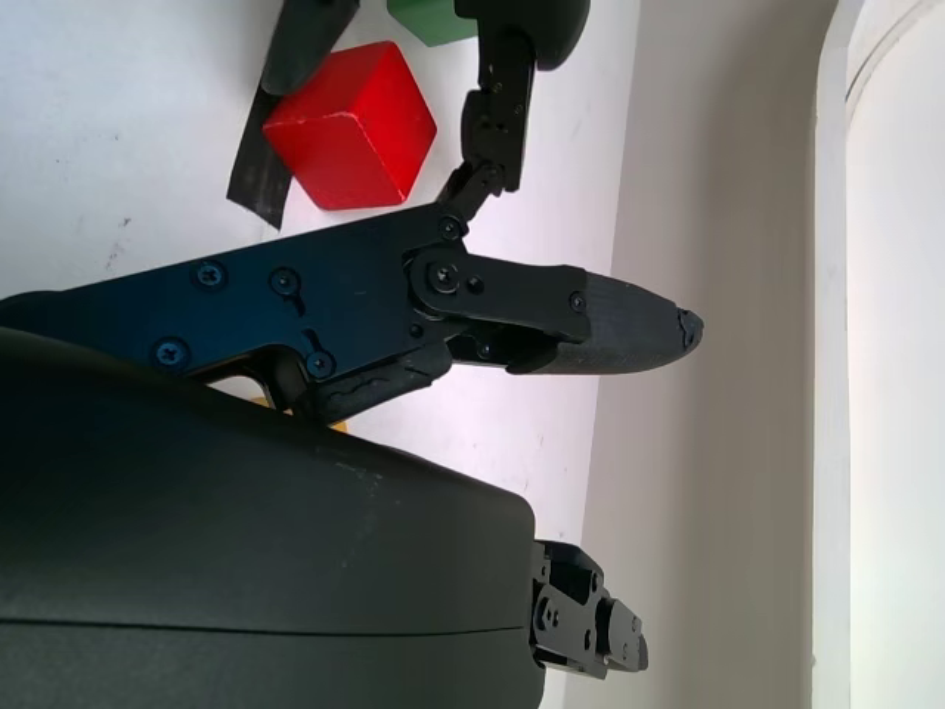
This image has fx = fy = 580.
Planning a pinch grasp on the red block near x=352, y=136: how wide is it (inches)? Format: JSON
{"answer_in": 2.4}
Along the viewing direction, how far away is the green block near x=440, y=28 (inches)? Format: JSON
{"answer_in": 12.1}
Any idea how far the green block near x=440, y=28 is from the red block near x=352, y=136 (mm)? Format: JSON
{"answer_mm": 138}
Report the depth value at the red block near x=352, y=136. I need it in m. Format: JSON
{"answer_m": 0.212}
